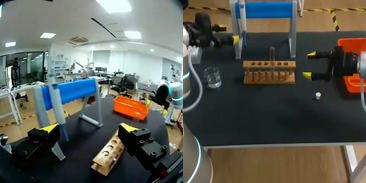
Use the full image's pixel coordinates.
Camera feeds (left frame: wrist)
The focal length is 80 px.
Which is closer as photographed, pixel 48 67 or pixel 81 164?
pixel 81 164

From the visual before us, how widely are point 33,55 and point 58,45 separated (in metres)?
1.872

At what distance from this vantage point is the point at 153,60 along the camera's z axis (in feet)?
11.839

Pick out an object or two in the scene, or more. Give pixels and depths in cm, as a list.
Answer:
- pipette (56, 108): 20.2 cm

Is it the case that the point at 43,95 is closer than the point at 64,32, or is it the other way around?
the point at 43,95

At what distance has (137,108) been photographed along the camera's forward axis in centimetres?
50.2

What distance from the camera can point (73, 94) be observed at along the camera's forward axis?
28.2 centimetres

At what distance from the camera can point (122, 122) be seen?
0.483 metres

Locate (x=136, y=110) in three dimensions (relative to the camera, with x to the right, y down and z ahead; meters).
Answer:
(0.326, 0.133, 0.513)

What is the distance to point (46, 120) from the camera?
192 mm

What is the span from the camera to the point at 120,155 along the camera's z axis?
0.243 m

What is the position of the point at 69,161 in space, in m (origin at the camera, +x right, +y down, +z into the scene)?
(-0.082, 0.267, 0.215)

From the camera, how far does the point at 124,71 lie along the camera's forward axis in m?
4.918

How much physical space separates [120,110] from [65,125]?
42.3 centimetres

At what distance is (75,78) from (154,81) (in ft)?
16.134

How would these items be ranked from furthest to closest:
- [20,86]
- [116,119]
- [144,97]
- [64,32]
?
[144,97] > [64,32] > [20,86] > [116,119]

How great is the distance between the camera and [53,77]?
20.3 cm

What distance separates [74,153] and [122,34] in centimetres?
370.4
